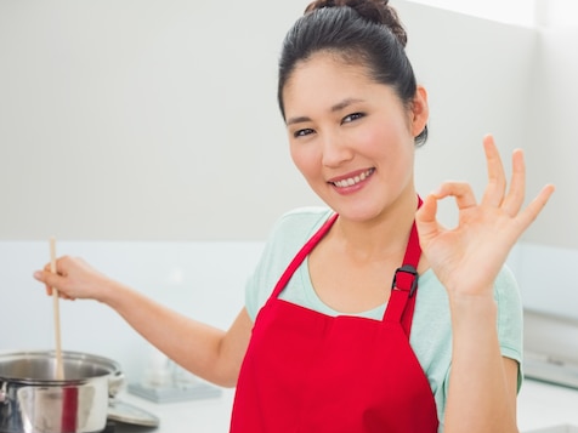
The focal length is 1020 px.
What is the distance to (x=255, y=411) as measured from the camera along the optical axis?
5.17ft

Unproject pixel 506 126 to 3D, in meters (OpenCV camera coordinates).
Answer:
(0.69, -0.29, 3.23)

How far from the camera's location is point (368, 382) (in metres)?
1.46

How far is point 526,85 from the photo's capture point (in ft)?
10.7

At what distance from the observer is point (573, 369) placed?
2.72 meters

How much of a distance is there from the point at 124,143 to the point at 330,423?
3.42ft

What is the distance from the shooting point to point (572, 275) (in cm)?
318

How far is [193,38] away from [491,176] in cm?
126

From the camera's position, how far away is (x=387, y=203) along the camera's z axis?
1.54m

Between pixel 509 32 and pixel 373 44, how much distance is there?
1.75 m

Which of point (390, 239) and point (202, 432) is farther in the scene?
point (202, 432)

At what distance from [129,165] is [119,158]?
3 centimetres

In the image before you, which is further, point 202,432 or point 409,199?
point 202,432

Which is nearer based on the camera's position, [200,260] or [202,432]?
[202,432]

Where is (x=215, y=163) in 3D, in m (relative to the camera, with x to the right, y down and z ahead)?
(-0.18, -0.13, 2.47)

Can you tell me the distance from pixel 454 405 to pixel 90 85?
1.25 metres

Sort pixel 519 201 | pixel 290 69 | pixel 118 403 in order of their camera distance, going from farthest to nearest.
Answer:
pixel 118 403, pixel 290 69, pixel 519 201

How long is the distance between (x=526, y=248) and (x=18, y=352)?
1864mm

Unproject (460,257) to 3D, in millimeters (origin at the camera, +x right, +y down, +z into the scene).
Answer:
(217, 52, 1285)

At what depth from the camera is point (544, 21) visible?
10.8ft

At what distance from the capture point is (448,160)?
10.0 ft

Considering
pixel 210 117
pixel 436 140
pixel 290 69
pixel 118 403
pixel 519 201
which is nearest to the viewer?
pixel 519 201

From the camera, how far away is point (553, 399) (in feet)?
8.52
